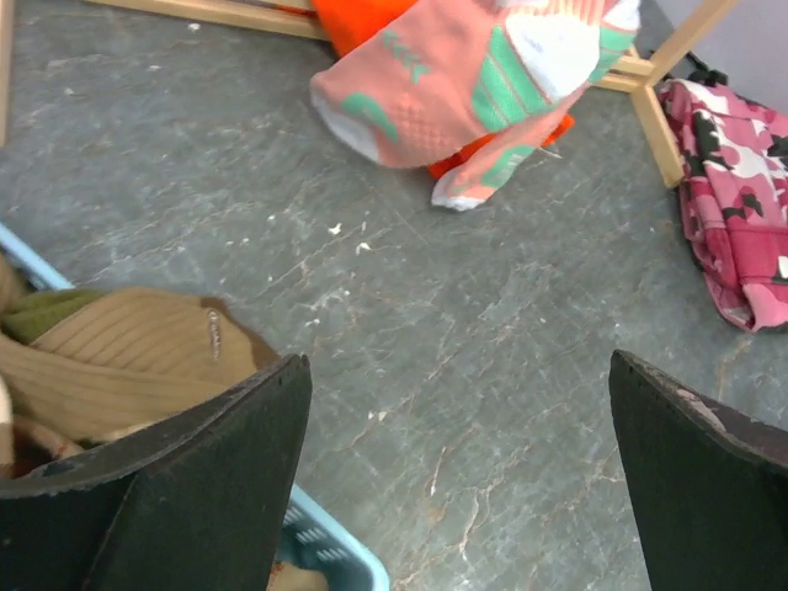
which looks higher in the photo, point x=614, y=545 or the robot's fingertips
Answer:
The robot's fingertips.
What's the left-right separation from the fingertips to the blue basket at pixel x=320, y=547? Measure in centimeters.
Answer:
Left by 7 cm.
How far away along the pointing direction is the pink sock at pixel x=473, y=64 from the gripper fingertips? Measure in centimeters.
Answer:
About 23 cm.
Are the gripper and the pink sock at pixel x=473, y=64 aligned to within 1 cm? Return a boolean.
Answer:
False
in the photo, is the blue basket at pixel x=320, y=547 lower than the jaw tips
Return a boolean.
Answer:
True.
